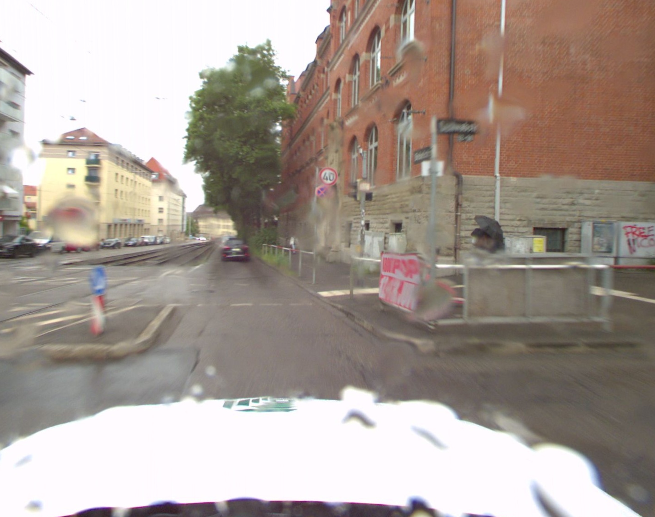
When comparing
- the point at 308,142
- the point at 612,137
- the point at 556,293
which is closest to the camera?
the point at 556,293

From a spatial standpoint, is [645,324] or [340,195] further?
[340,195]

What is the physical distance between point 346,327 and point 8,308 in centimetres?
657

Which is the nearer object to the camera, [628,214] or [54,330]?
[54,330]

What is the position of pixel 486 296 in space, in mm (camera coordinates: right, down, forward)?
(2157, 509, 6823)

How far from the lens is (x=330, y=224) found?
28077 mm

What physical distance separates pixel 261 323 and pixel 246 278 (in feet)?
27.1

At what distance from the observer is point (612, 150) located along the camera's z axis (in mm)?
15673

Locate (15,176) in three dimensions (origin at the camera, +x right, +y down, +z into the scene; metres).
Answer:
(-28.04, -7.21, 35.43)

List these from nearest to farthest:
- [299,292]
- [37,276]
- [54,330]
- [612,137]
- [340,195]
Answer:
[54,330] → [299,292] → [37,276] → [612,137] → [340,195]

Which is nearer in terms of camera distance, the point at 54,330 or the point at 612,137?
the point at 54,330

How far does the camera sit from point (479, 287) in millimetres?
6794

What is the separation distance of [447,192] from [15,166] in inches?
1641

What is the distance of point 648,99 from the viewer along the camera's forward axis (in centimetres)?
1585

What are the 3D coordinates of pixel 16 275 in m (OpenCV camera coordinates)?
(-11.46, 0.66, 14.75)

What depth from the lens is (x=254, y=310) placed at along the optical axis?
8.88m

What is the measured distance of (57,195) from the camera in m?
63.5

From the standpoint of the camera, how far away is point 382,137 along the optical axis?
18493 millimetres

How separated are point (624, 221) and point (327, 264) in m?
11.5

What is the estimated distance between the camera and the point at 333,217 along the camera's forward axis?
92.2ft

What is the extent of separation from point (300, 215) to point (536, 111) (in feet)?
104

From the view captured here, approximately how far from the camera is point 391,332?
22.2 ft

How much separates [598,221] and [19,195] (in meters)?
45.4
